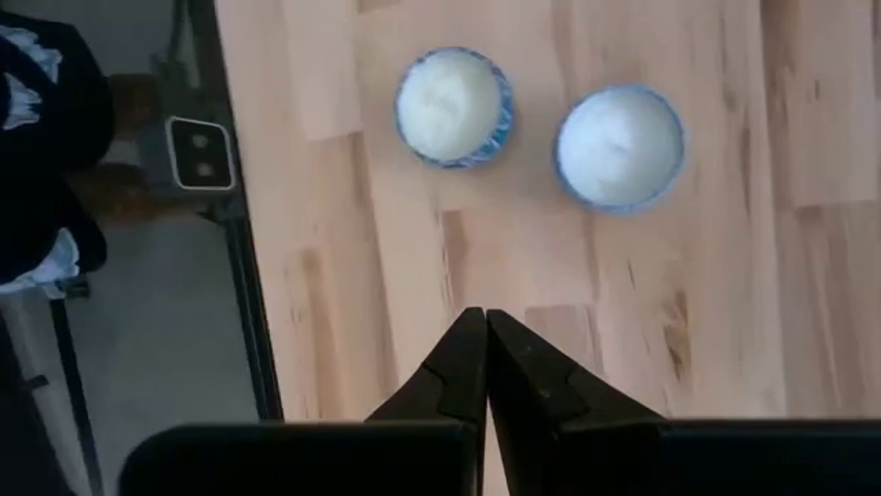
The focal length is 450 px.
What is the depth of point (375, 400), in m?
0.302
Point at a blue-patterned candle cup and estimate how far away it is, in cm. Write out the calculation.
Position in the image: (658, 186)
Opposite edges: (554, 149), (684, 149)
Apparent span = 684 − 554 = 130 px
Real span ≈ 6.0 cm
Depth = focal length × real span / apparent span = 450 × 6.0 / 130 = 20.8 cm
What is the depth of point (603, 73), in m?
0.240
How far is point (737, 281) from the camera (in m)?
0.236
